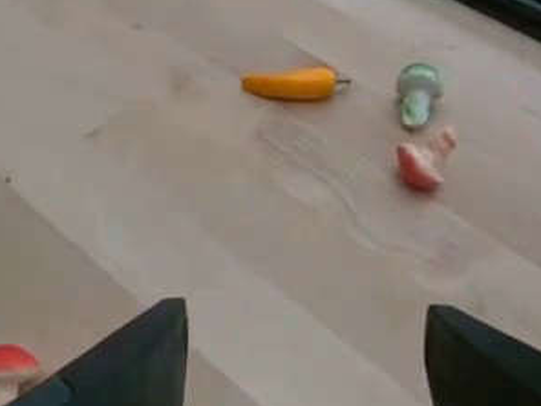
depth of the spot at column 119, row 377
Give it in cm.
Looks like 7.2 cm.
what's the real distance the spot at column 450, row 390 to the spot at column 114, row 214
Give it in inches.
Straight line: 9.2 in.
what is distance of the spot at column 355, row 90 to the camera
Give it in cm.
The spot at column 355, row 90 sits about 35.9 cm away.
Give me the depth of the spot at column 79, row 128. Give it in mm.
Looks like 331 mm.
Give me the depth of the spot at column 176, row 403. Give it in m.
It's about 0.093 m away.
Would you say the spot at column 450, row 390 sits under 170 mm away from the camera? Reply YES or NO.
YES
